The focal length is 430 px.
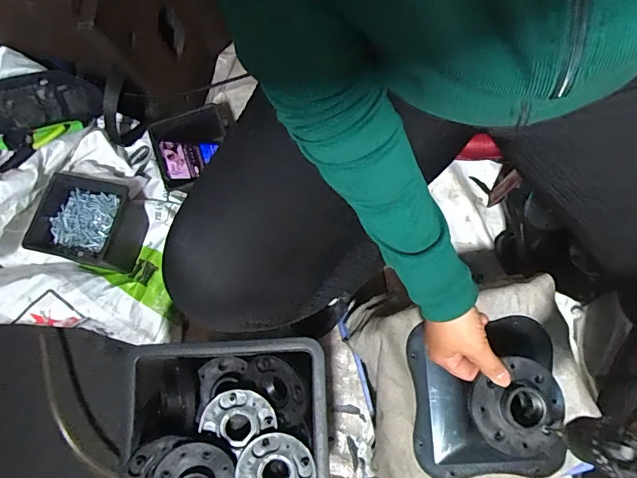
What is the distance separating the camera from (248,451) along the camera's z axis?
0.536m

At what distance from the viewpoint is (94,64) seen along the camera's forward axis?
0.715 meters

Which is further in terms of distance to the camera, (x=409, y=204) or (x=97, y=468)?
(x=97, y=468)

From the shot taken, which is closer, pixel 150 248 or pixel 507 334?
pixel 507 334

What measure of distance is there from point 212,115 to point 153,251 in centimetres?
27.5

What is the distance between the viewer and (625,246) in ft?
1.471

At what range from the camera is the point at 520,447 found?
43.4 cm

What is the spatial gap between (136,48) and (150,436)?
1.906ft

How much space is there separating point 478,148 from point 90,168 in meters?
0.610

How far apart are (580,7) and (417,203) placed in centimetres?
21.0

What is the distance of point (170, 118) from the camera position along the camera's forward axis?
789mm

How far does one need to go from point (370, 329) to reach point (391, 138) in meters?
0.282

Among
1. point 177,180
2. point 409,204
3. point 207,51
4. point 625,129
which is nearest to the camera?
point 409,204

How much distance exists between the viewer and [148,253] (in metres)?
0.766

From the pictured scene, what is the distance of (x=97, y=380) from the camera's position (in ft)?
2.513

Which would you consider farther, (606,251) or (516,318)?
(516,318)

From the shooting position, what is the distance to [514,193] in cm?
76.6

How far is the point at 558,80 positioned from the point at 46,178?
70.3 centimetres

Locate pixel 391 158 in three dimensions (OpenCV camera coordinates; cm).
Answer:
(6.5, -7.1, 38.0)

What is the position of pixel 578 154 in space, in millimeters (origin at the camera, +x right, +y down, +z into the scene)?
(275, -90, 453)

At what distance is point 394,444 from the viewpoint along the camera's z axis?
51.9 centimetres

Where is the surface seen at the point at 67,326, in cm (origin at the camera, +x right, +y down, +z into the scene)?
(-42.9, 14.9, 73.2)

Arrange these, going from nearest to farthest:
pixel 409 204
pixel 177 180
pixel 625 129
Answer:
pixel 409 204, pixel 625 129, pixel 177 180
